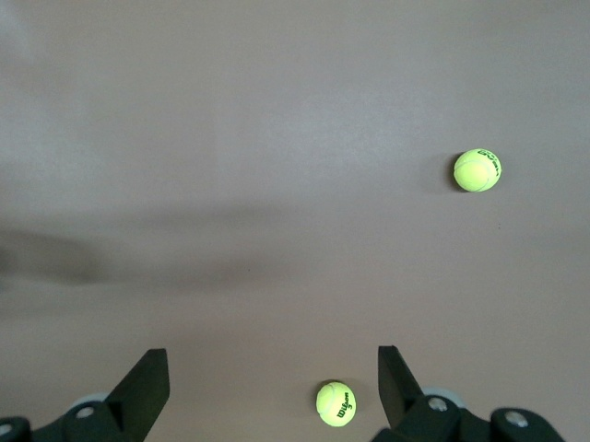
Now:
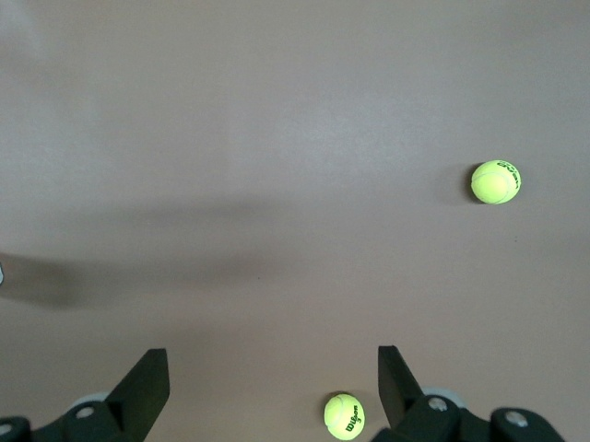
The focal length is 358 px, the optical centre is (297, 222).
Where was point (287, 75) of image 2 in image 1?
[271, 71]
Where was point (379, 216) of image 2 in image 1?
[365, 207]
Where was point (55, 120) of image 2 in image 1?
[45, 119]
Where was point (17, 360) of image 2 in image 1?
[13, 357]
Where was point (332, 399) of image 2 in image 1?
[324, 387]
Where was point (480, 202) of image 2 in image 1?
[463, 190]
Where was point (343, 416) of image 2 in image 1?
[334, 403]
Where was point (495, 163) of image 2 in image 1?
[476, 151]
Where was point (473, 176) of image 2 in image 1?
[455, 165]
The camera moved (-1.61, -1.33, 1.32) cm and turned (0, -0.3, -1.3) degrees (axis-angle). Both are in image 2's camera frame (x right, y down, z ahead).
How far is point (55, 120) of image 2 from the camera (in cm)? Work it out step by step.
Same point in image 1: (45, 119)
Lens distortion: small
With the camera's turn undone = (45, 119) rotated by (0, 0.3, 1.3) degrees = (50, 114)
Disparity in y = 114 - 120 = -6 px, too small to triangulate
Depth by eye ~ 54.5 cm
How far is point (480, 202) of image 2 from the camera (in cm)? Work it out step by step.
Same point in image 1: (463, 190)
Lens distortion: small
With the camera's turn undone = (463, 190) rotated by (0, 0.3, 1.3) degrees = (466, 194)
Disparity in x = 466 - 480 = -14 px
Pixels from centre = 466 - 297 = 169 px
Depth = (focal length * move right - pixels from centre * move ahead) / disparity = (358 * (-1.61) - 169 * 1.32) / (-14) = (-576.38 - 223.08) / (-14) = -799.46 / (-14) = 57.1 cm
